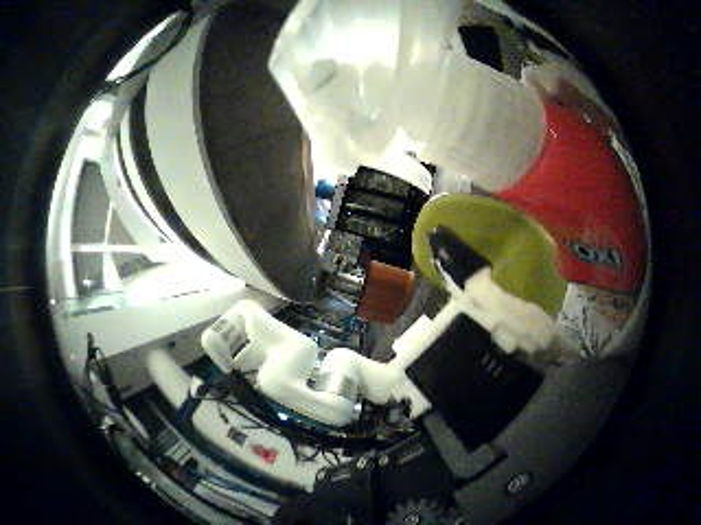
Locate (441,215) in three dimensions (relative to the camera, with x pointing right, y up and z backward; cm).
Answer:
(35.5, 16.6, -57.7)

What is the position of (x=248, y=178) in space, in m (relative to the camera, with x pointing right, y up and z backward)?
(-1.137, 0.912, -1.587)

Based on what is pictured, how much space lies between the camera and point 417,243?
2.307ft

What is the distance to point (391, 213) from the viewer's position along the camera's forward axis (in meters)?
3.512

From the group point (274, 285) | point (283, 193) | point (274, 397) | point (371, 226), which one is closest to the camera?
point (274, 397)

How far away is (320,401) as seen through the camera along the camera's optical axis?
22.9 cm

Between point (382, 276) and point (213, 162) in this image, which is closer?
point (213, 162)

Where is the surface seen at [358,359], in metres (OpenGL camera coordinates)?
(0.020, -0.224, -0.331)

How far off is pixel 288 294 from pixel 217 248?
180.6 cm

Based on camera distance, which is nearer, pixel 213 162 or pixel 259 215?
pixel 213 162

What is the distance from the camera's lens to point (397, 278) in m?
2.618

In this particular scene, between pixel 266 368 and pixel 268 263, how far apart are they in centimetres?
255.4

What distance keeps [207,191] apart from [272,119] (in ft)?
3.828

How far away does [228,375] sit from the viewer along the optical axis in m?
0.253

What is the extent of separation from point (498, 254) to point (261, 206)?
2.368 m

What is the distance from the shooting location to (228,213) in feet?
4.902

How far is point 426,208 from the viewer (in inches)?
24.47

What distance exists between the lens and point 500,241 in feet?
1.578

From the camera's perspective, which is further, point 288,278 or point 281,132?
point 288,278

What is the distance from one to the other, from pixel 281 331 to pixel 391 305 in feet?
8.873

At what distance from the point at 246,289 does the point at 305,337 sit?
15.944ft

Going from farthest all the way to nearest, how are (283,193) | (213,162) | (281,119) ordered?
(283,193) > (281,119) > (213,162)

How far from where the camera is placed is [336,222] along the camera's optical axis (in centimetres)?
342.8
